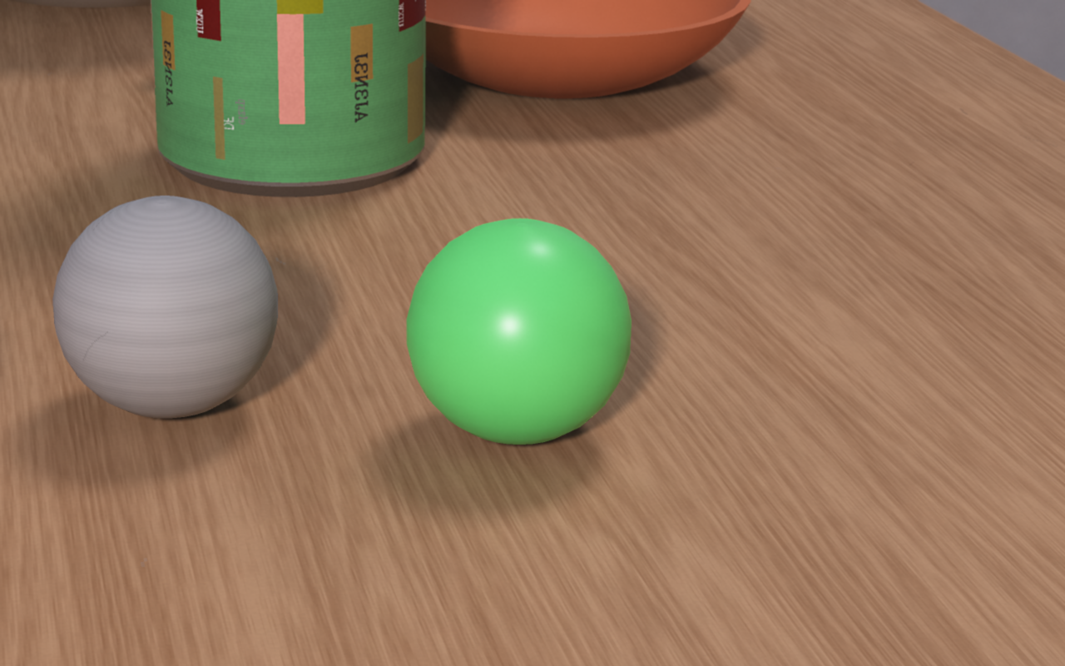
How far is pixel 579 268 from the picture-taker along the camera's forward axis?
13.73 inches

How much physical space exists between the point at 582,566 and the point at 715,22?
257 millimetres

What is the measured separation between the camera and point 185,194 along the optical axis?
485 millimetres

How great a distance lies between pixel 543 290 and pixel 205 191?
0.547ft

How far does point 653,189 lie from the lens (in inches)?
19.60

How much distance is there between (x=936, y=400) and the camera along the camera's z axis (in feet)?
1.274

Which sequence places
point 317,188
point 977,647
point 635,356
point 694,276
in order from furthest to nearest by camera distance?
1. point 317,188
2. point 694,276
3. point 635,356
4. point 977,647

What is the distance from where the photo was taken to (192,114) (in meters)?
0.480

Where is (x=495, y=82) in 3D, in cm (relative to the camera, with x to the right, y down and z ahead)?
(-1.0, -6.8, 55.5)

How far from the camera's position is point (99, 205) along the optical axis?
1.563 ft

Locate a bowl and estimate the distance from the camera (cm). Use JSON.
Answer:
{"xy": [573, 54], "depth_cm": 53.5}

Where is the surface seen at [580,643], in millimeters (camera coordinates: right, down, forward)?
(7, 46, 304)

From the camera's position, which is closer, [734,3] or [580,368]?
[580,368]

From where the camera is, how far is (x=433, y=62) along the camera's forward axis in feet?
1.849

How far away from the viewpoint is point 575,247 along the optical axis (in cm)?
35.2

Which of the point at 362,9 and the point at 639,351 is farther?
the point at 362,9

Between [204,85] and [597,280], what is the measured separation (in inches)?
6.29

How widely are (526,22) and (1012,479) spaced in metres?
0.300
